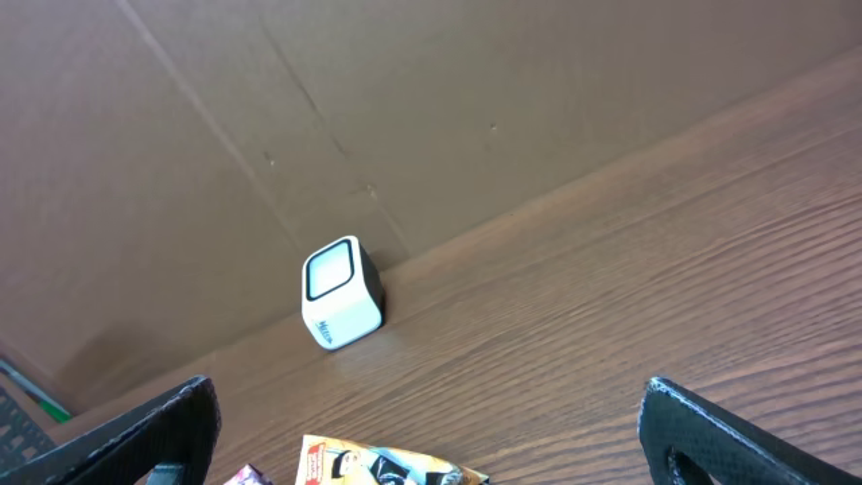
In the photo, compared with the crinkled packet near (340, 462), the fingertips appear higher.
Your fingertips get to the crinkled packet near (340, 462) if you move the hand 6 centimetres to the left, 18 centimetres down and 13 centimetres forward.
